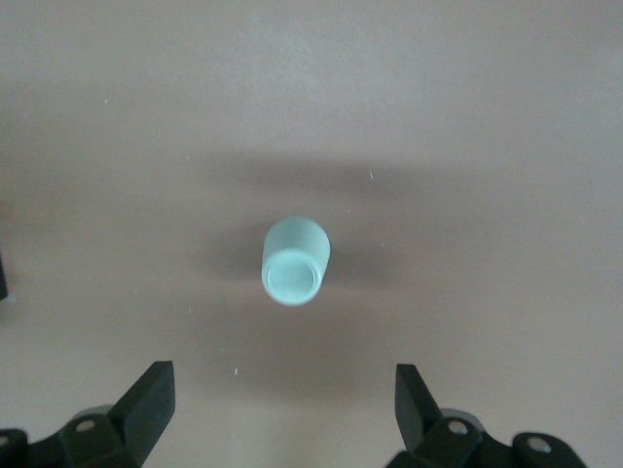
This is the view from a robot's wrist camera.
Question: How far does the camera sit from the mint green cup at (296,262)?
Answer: About 34.4 centimeters.

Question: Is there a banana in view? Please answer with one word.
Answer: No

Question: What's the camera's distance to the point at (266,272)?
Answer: About 35.0 centimeters.

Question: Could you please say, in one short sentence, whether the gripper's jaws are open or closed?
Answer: The gripper's jaws are open.

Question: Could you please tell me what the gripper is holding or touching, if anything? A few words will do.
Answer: Nothing at all

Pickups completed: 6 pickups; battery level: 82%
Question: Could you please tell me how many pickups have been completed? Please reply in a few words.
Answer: 6 pickups

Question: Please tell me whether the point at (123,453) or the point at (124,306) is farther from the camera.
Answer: The point at (124,306).

